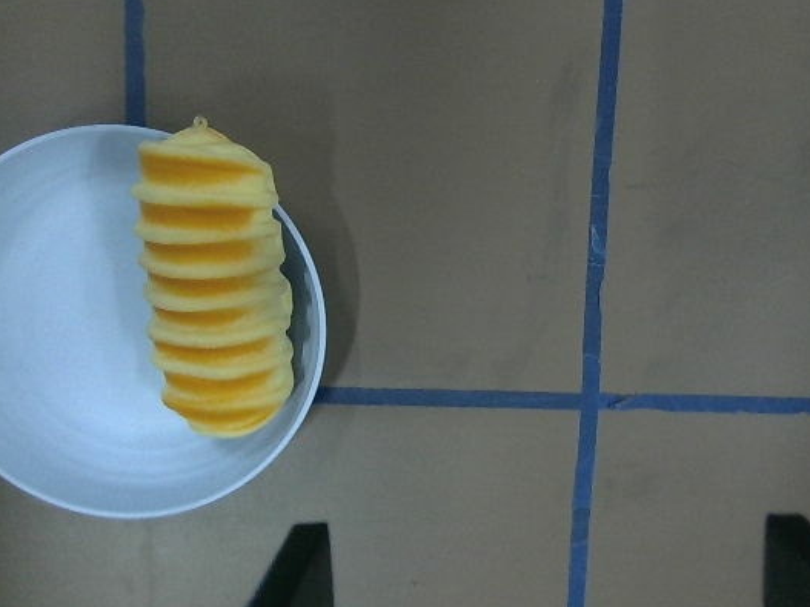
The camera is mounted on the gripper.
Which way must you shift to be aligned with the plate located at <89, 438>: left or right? Left
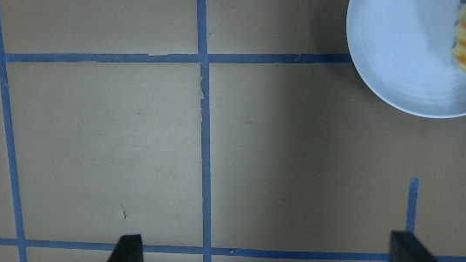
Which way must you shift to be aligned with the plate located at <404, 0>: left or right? Right
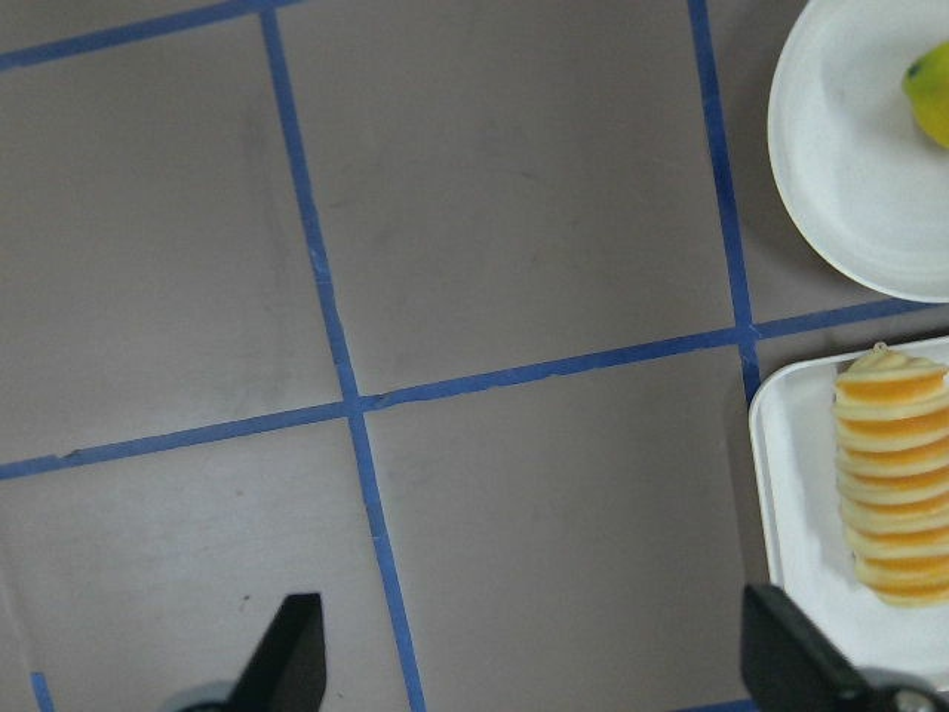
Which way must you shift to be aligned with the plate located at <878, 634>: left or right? Right
